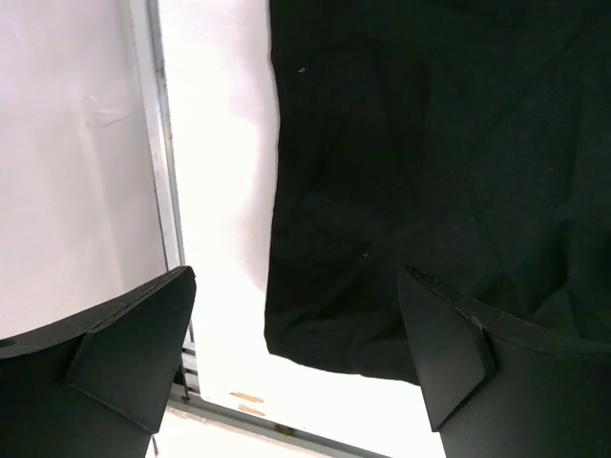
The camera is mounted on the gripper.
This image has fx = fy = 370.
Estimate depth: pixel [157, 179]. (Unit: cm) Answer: around 22.9 cm
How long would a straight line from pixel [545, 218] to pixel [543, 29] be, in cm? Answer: around 8.2 cm
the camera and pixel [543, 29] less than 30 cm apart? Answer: yes
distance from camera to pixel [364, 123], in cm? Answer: around 17.4 cm
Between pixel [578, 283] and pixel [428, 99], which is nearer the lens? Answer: pixel [428, 99]
